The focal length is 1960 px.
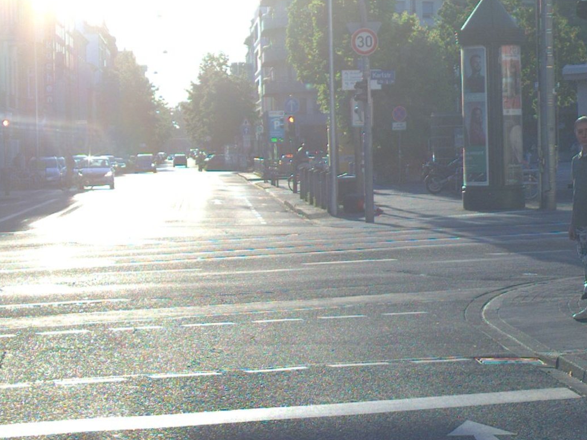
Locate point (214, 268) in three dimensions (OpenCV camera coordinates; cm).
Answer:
(-103, 63, 2574)

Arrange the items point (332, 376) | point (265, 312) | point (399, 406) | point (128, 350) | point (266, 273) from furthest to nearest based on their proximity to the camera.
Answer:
point (266, 273), point (265, 312), point (128, 350), point (332, 376), point (399, 406)

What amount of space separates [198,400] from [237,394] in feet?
1.81

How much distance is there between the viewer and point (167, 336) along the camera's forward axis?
55.5 feet

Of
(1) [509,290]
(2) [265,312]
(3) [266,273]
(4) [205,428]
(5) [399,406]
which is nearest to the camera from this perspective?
(4) [205,428]

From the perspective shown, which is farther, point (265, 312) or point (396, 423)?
point (265, 312)

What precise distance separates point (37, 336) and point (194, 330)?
137cm

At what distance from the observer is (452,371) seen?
14.2m

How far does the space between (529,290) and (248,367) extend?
7951 mm

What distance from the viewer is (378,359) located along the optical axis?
48.9 ft

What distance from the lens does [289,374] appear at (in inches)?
553

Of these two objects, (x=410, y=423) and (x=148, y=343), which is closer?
(x=410, y=423)

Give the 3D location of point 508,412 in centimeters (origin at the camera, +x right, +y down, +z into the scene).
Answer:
(130, 116, 1179)

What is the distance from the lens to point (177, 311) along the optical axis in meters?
19.4

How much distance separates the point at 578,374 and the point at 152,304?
7008mm

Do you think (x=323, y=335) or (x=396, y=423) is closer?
(x=396, y=423)

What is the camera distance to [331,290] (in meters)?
21.8

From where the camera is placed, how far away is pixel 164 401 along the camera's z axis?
1259cm

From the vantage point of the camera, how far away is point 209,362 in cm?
1496

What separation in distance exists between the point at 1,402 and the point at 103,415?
1033 millimetres

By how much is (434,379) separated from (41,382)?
2739mm

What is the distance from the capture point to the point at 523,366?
1486 cm

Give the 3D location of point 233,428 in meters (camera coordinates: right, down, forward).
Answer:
(-0.34, 1.18, 11.17)
